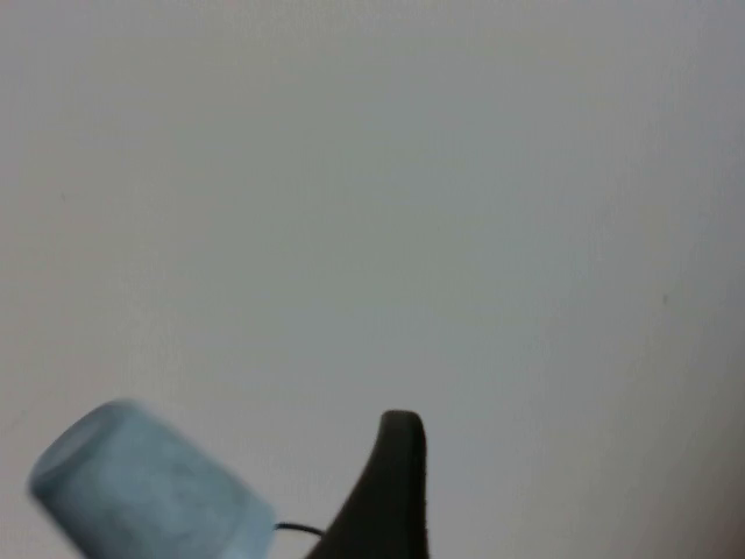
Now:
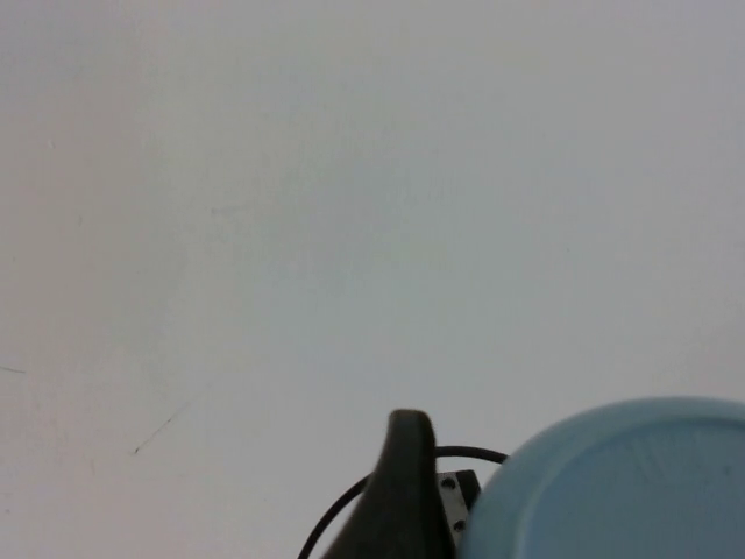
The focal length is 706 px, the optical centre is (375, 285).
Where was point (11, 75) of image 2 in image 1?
out of view
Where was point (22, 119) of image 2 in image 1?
out of view
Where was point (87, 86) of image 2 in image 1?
out of view
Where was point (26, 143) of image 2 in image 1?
out of view
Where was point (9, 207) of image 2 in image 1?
out of view
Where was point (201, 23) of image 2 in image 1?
out of view
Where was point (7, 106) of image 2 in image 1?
out of view
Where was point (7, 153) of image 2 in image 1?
out of view
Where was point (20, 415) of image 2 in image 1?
out of view
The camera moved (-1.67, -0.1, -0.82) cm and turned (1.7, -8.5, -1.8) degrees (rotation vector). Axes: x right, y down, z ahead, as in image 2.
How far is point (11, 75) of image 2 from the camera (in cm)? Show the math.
Match in image 1: out of view, so can't triangulate
Estimated depth ≈ 52.6 cm
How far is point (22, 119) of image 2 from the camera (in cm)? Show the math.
Match in image 1: out of view, so can't triangulate
Estimated depth ≈ 52.6 cm
